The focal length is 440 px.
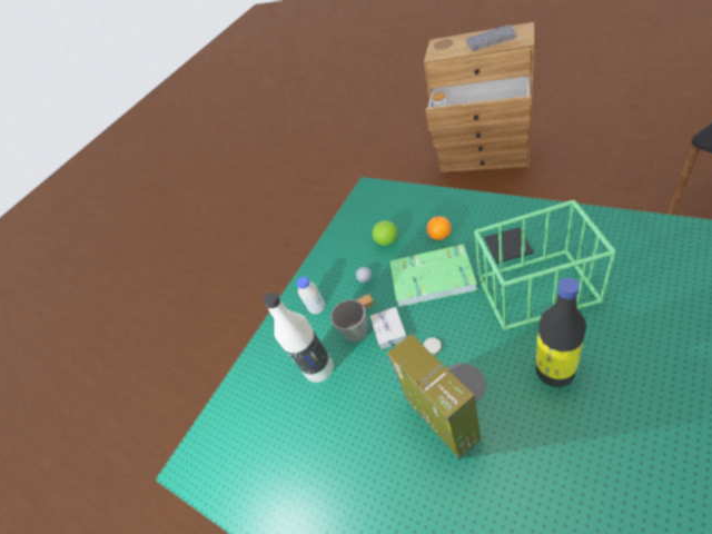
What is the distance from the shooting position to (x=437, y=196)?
1358 mm

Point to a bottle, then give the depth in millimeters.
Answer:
[561,337], 767 millimeters

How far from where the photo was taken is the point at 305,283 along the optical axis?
43.93 inches

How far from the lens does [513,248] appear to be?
1.15 m

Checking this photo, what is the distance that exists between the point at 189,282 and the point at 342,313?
1.90 m

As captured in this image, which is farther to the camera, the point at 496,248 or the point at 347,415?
the point at 496,248

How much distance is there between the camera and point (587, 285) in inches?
40.42

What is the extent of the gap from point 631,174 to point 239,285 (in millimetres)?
2234

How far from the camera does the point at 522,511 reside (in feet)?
2.58

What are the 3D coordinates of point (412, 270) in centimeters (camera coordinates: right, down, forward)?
(14.9, 1.0, 116.3)

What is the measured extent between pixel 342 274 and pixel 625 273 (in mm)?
705

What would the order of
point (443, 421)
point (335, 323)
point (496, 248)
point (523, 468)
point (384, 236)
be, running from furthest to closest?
point (384, 236)
point (496, 248)
point (335, 323)
point (523, 468)
point (443, 421)

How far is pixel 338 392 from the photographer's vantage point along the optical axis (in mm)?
1024

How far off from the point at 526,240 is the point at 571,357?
41.7 centimetres

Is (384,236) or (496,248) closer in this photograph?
(496,248)

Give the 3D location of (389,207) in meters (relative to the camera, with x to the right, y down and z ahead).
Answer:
(0.107, -0.189, 1.383)

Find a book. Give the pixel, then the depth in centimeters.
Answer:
[433,275], 113.5 centimeters

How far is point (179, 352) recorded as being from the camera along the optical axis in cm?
236.3

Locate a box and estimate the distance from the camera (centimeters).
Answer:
(436, 395), 73.4 centimeters

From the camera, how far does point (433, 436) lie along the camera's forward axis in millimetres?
906
